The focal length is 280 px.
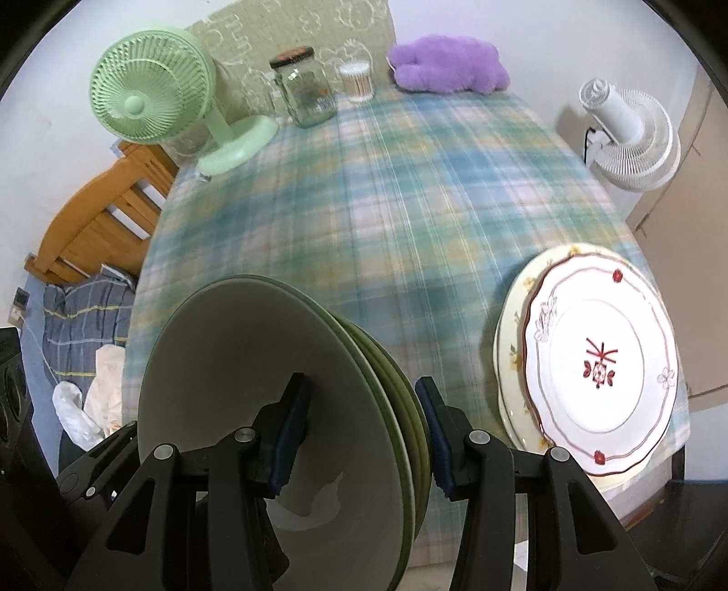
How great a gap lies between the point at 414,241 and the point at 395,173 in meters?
0.11

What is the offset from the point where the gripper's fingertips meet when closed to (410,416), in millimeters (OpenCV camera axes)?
(14, -5, -49)

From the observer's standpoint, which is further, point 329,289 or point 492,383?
point 329,289

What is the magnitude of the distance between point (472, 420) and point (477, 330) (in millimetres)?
76

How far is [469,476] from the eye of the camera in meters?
0.06

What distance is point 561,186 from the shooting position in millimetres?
264

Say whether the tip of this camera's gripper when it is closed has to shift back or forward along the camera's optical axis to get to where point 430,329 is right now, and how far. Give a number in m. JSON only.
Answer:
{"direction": "forward", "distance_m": 0.104}

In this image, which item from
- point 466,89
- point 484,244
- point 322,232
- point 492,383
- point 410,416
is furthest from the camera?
point 466,89

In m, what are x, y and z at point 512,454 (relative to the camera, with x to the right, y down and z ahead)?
(0.043, 0.041, 0.064)

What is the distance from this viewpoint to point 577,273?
177 millimetres

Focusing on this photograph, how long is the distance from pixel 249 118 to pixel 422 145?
1.187 feet

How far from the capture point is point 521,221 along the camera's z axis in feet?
0.84

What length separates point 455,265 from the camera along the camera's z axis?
25.1cm

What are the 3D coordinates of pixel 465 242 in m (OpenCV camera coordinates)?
(0.102, -0.069, 0.259)

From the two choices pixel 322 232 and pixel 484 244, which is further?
pixel 322 232

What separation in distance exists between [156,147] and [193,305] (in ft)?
2.11

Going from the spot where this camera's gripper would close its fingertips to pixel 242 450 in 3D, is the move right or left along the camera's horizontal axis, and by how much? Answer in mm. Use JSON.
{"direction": "left", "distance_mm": 35}

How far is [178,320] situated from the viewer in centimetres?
9.9

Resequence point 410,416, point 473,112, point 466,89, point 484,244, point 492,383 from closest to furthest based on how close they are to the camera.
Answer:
point 410,416 < point 492,383 < point 484,244 < point 473,112 < point 466,89

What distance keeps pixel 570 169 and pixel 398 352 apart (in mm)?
351

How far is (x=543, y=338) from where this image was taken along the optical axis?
0.554 ft

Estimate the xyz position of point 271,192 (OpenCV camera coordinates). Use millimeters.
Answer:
(-122, -160, 341)

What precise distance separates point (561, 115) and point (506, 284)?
677mm

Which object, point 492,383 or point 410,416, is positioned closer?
point 410,416

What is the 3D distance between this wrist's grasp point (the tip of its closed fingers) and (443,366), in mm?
112

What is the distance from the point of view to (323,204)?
12.24 inches

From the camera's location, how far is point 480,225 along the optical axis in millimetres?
263
